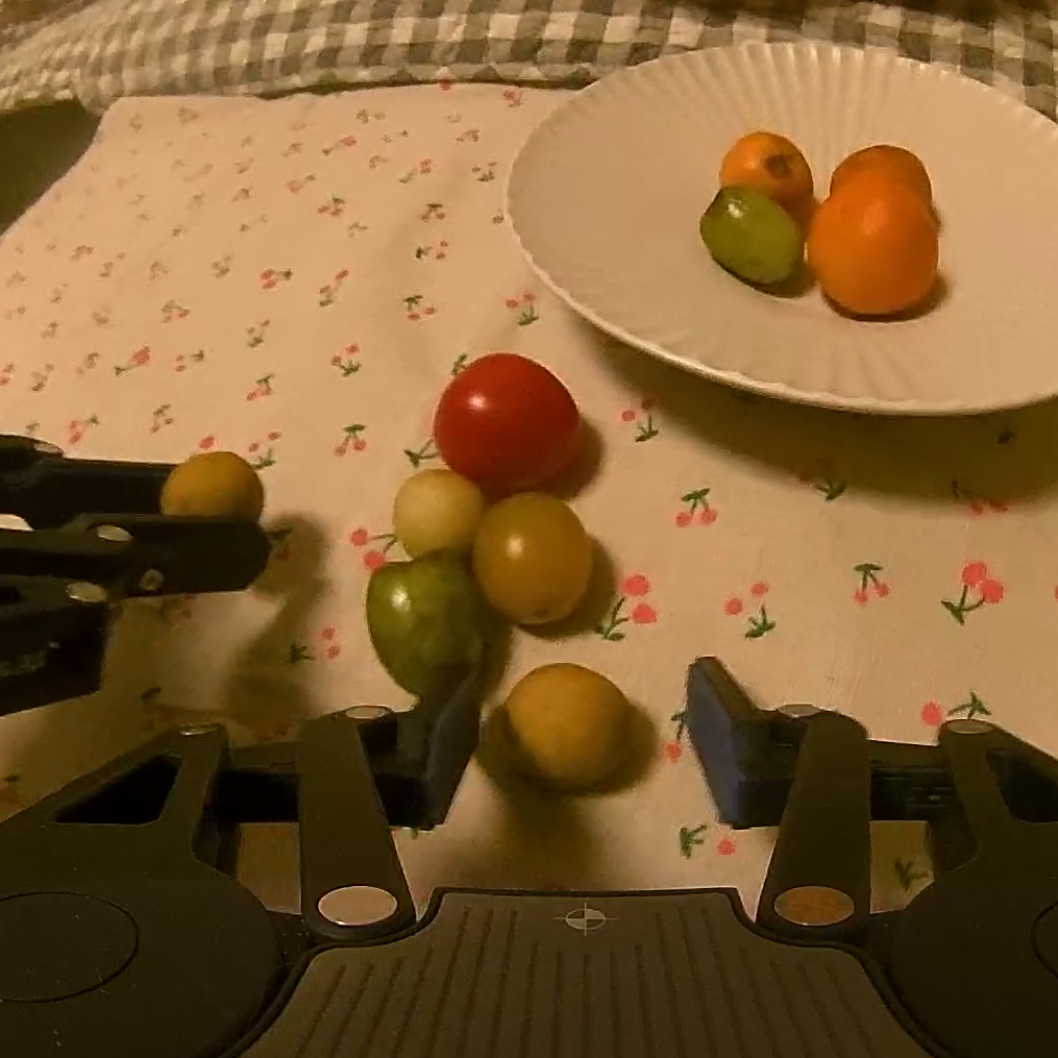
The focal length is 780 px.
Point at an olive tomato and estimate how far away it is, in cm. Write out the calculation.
Position in the image: (533, 556)
Edge pixels: (504, 499), (565, 620)
Apparent size = √((565 − 504)² + (620 − 499)²) = 136 px
Actual size ≈ 3.2 cm
Distance = focal length × actual size ÷ apparent size = 780 × 3.2 ÷ 136 = 18.4 cm
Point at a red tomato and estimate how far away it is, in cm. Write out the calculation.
Position in the image: (507, 423)
Edge pixels: (461, 371), (552, 482)
Apparent size = √((552 − 461)² + (482 − 371)²) = 144 px
Actual size ≈ 3.8 cm
Distance = focal length × actual size ÷ apparent size = 780 × 3.8 ÷ 144 = 20.6 cm
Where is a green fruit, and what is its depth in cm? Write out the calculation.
Position in the image: (421, 621)
Edge pixels: (375, 654), (481, 597)
Apparent size = √((481 − 375)² + (654 − 597)²) = 120 px
Actual size ≈ 2.8 cm
Distance = focal length × actual size ÷ apparent size = 780 × 2.8 ÷ 120 = 18.2 cm
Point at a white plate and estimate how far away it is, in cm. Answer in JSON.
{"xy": [1036, 262], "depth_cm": 22.0}
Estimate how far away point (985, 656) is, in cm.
16.7
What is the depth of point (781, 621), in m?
0.180
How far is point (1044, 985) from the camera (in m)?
0.042
